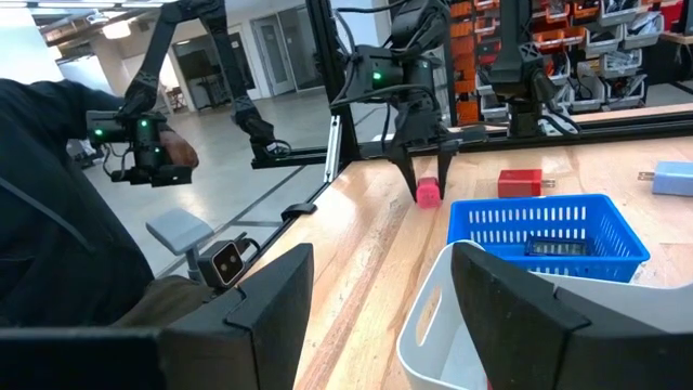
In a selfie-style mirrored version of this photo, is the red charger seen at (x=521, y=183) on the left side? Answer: yes
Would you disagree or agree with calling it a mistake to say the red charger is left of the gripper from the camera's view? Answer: agree
